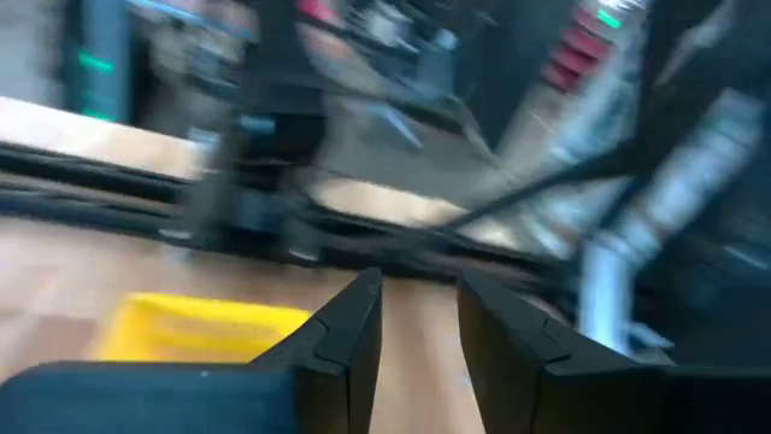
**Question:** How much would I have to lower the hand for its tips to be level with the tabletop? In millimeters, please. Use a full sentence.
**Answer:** The tool tip's height over the tabletop is 193 millimeters.

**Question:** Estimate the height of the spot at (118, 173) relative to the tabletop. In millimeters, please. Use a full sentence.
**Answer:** Relative to the tabletop, the height of the spot at (118, 173) is 18 millimeters.

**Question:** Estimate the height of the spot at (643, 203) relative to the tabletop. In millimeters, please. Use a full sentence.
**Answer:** The spot at (643, 203) is 156 millimeters above the tabletop.

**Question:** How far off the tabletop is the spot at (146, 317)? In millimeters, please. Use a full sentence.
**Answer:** Measured up from the tabletop, the spot at (146, 317) is at 45 millimeters.

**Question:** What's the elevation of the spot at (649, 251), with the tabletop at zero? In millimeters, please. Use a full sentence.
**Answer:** The spot at (649, 251) is 111 millimeters above the tabletop.

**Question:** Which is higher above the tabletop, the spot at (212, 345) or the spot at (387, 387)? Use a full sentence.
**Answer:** Of the spot at (212, 345) and the spot at (387, 387), the spot at (212, 345) is higher.

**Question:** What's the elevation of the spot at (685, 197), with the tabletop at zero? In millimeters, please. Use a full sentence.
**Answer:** The spot at (685, 197) is 178 millimeters above the tabletop.

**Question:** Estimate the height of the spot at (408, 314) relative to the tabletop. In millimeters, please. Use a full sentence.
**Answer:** The spot at (408, 314) is 0 millimeters above the tabletop.

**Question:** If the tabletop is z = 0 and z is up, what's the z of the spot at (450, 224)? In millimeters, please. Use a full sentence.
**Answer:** The spot at (450, 224) is 73 millimeters above the tabletop.

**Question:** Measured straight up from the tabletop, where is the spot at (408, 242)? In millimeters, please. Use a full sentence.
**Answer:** Measured up from the tabletop, the spot at (408, 242) is at 43 millimeters.

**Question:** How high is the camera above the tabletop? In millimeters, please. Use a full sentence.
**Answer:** The lens's height over the tabletop is 263 millimeters.

